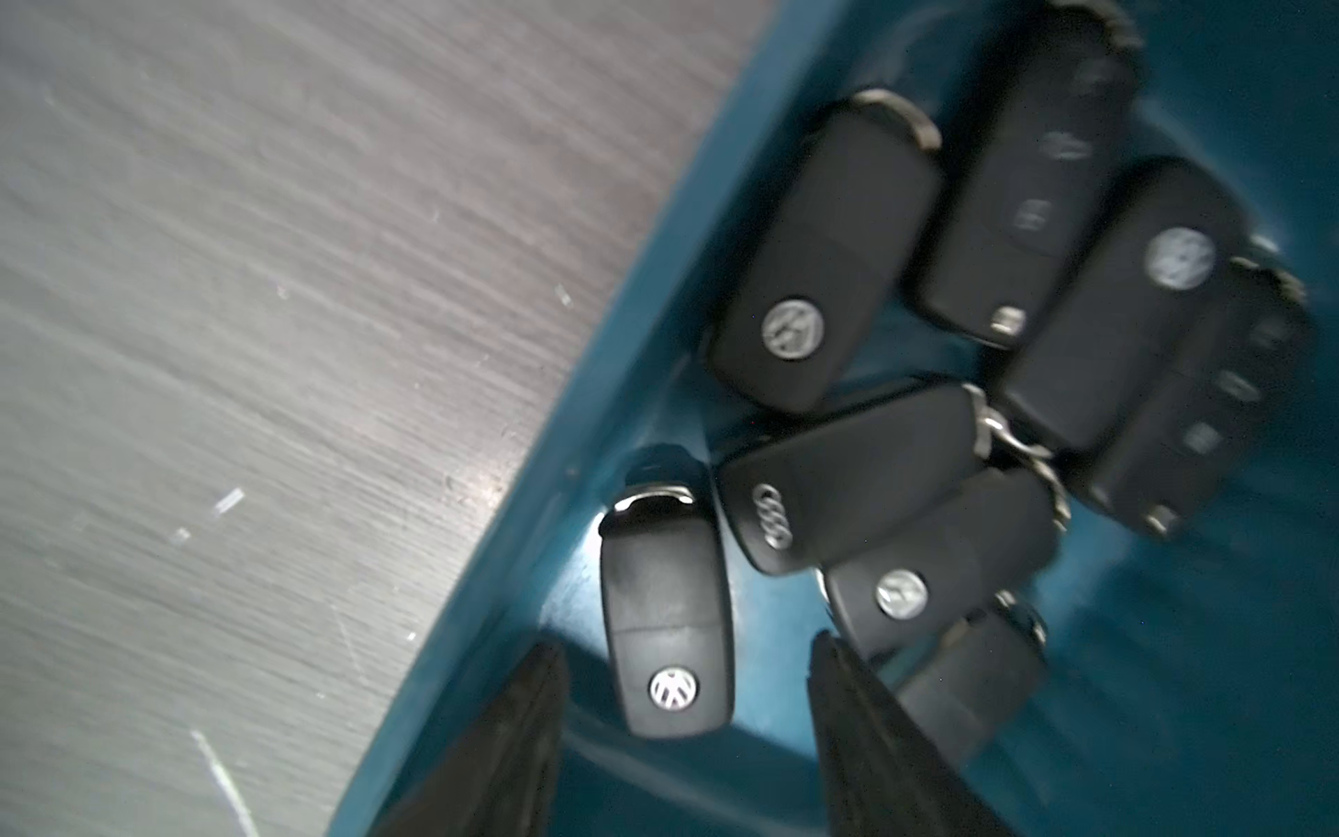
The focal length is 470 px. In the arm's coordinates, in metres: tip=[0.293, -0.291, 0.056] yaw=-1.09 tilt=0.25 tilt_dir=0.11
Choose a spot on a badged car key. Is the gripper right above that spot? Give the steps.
Badged car key: pixel (667, 616)
Going straight down, the gripper lands at: (670, 605)
Error right in the image ~ -0.001 m
Error up in the image ~ -0.003 m
Image right, in the arm's axes = (cos(yaw), sin(yaw)) = (cos(-1.09), sin(-1.09)) = (0.462, -0.887)
Image up, in the arm's axes = (-sin(yaw), cos(yaw)) = (0.887, 0.462)
Move = error right * image right + error up * image up = -0.001 * (0.462, -0.887) + (-0.003) * (0.887, 0.462) = (-0.003, 0.000) m
Goal = tip + move = (0.293, -0.291) + (-0.003, 0.000) = (0.290, -0.291) m
Distance to move = sqrt((-0.003)**2 + 0.000**2) = 0.003 m
Lined up (within 0.02 m)? 0.003 < 0.02, so yes
